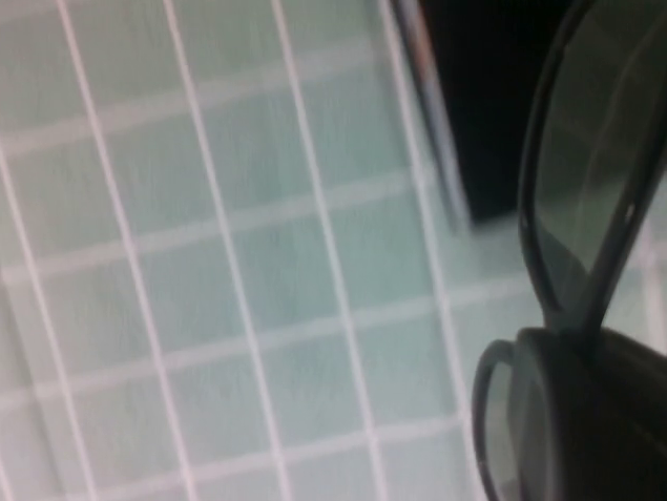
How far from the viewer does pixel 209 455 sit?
0.869 feet

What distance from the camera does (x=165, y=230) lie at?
25.3cm

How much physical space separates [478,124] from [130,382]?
0.17 m

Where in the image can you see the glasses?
(596, 155)

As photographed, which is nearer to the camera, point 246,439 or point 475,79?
point 475,79

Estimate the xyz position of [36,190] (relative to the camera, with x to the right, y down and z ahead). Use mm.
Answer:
(-118, -24, 252)

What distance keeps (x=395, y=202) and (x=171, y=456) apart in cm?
14.1

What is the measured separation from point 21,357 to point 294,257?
121 mm

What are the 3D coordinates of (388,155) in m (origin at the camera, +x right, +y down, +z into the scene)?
(0.021, -0.037, 0.245)

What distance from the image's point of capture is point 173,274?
0.837ft

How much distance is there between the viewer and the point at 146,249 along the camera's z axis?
25.4cm

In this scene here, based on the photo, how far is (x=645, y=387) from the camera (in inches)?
3.27

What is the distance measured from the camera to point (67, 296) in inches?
10.16

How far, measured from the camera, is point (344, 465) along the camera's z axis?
264mm

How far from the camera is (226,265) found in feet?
0.83

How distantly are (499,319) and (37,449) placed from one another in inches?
7.87

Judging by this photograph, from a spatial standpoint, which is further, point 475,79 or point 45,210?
point 45,210

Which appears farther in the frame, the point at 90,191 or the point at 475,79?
the point at 90,191
